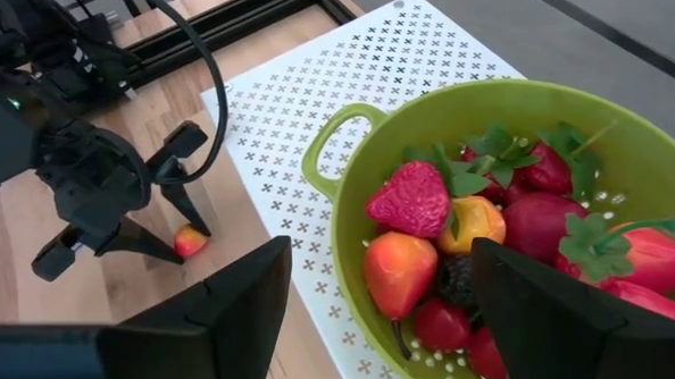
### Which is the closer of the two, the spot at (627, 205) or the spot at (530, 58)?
spot at (627, 205)

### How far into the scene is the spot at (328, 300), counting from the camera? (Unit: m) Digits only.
0.208

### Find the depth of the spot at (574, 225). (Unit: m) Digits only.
0.137

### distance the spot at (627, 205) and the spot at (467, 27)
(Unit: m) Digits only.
1.824

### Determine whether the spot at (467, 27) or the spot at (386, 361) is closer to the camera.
spot at (386, 361)

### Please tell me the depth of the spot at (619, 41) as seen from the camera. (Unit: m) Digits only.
1.557

